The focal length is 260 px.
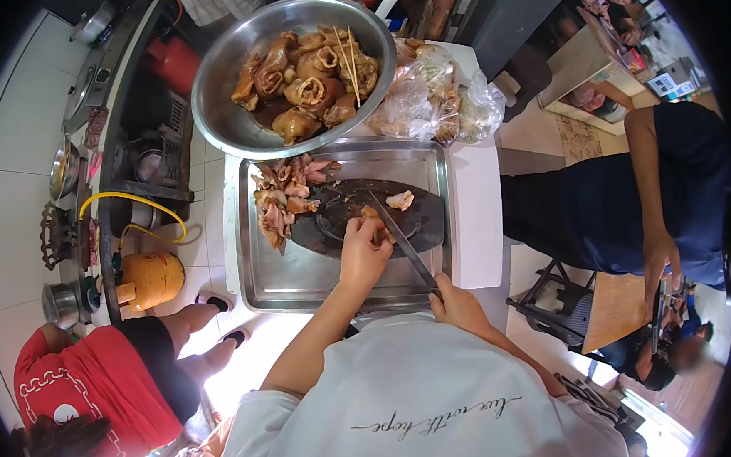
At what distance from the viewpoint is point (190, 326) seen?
82.5 centimetres

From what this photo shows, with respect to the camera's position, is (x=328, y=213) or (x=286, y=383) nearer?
(x=286, y=383)

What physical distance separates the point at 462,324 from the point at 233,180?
20.22 inches

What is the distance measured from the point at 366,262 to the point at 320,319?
0.368 feet

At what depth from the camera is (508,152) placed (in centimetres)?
130.7

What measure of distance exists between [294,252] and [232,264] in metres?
0.14

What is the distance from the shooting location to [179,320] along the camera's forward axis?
2.548ft

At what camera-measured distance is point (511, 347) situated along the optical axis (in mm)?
318

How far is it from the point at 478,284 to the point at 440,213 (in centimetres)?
17.4

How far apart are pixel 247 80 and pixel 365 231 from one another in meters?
0.41

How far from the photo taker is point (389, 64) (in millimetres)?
379

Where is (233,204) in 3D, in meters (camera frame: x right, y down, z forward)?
(-0.275, -0.053, 0.481)

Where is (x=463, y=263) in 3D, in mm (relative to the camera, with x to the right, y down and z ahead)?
(204, 69, 496)

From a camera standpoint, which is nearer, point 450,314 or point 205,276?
point 450,314

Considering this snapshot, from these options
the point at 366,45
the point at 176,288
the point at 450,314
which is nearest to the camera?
the point at 450,314

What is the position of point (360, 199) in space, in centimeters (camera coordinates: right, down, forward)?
(-0.9, -5.4, 48.0)

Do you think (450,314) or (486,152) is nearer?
(450,314)

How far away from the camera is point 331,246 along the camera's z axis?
1.563 feet

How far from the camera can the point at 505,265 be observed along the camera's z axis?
131.0cm

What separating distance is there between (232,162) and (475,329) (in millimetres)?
559

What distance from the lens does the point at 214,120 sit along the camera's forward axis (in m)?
0.44

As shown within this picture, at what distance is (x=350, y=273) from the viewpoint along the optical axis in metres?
0.39

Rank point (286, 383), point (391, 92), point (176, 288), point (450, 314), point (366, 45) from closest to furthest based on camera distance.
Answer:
point (286, 383), point (450, 314), point (391, 92), point (366, 45), point (176, 288)
